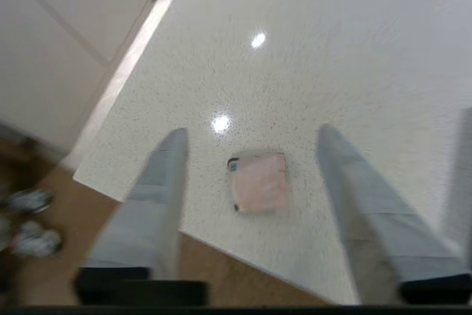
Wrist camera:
A gripper closing on the sachet at (258, 182) needs an opening of about 7.7 cm.
The distance from the camera to the sachet at (258, 182) is 41.5 cm.
